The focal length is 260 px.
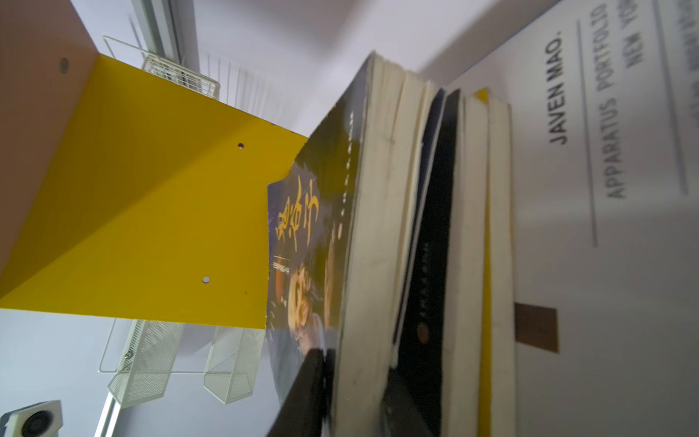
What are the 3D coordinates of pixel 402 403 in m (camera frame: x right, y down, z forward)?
(0.014, 0.045, 0.067)

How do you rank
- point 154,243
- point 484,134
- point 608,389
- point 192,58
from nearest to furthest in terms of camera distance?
point 608,389
point 484,134
point 154,243
point 192,58

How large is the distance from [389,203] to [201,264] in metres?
0.22

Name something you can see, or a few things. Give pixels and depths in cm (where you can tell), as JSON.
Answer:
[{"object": "black book", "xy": [434, 270], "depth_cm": 9.2}, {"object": "big white book", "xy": [616, 270], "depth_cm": 7.1}, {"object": "yellow book", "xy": [481, 97]}]

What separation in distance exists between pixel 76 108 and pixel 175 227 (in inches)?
4.59

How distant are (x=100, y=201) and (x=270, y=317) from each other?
0.541ft

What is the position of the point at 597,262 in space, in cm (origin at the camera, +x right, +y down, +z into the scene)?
(7.2, 1.2, 7.5)

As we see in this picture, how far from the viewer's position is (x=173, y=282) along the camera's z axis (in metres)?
0.22

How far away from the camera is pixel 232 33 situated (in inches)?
11.67

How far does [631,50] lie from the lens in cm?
7.8

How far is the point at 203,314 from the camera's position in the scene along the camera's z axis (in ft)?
0.75

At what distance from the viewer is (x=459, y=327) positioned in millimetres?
84

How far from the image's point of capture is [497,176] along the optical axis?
0.329 ft

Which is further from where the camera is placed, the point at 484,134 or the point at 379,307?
the point at 484,134

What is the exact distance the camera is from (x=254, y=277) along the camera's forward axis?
0.25 meters

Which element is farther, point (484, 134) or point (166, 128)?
point (166, 128)

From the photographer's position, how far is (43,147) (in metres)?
0.18

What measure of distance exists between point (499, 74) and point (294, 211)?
0.13 m
